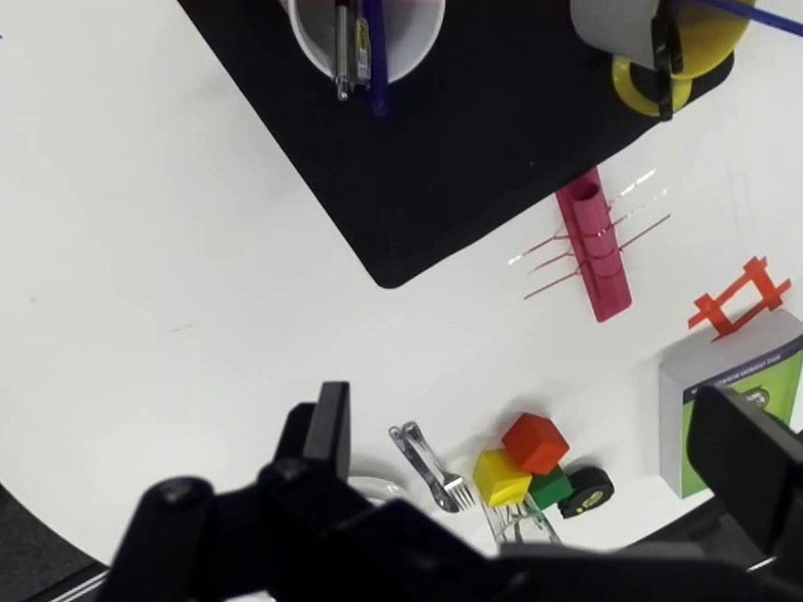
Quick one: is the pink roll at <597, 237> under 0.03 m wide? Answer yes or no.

no

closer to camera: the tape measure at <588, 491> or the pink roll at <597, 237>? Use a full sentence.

Of the tape measure at <588, 491> and the pink roll at <597, 237>, the lower depth value goes to the pink roll.

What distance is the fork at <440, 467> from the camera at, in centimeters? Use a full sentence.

From the lens, the fork at <440, 467> is about 77.0 cm away.

